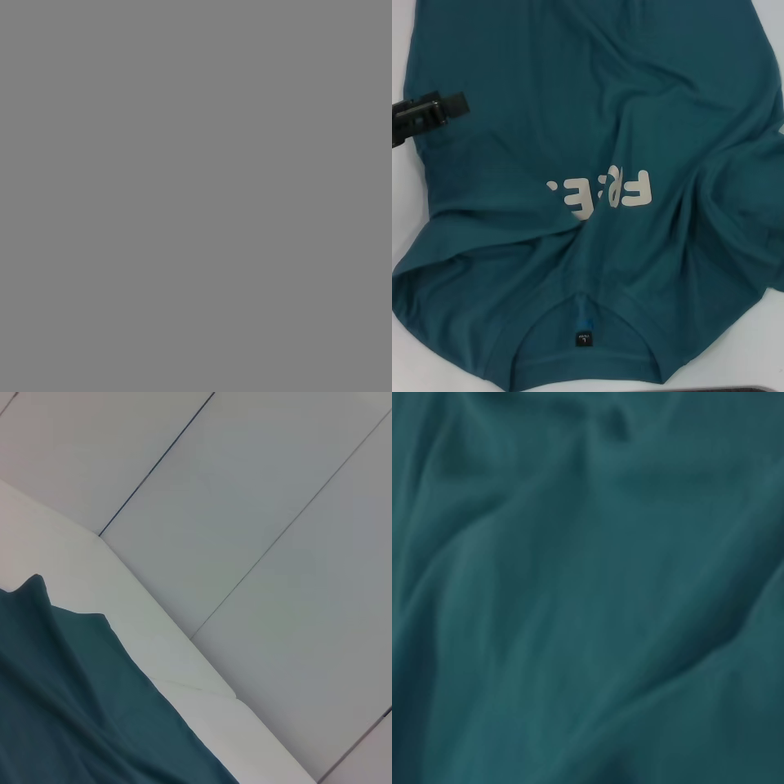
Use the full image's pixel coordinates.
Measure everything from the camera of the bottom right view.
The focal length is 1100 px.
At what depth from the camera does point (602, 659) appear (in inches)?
11.80

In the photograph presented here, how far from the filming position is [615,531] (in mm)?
318

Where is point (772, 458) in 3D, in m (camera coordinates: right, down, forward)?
(0.046, -0.032, 0.283)

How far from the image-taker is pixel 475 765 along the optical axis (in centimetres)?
32.2

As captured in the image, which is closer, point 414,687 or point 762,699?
point 762,699

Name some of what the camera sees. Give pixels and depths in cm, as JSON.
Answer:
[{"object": "shirt", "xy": [671, 573], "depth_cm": 29.3}]

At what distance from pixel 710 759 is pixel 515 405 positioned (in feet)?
0.609

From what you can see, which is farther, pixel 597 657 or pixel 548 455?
pixel 548 455

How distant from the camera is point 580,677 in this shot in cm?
30.3

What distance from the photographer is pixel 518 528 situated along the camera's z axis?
0.352 m

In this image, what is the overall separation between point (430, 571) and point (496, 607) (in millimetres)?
38

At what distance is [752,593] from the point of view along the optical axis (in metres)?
0.263

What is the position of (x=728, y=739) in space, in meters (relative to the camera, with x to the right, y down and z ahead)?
(0.032, 0.034, 0.249)

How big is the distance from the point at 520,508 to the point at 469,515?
3.4 cm

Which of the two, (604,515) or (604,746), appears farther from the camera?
(604,515)

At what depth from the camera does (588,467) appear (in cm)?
34.2

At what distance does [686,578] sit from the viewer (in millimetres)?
288
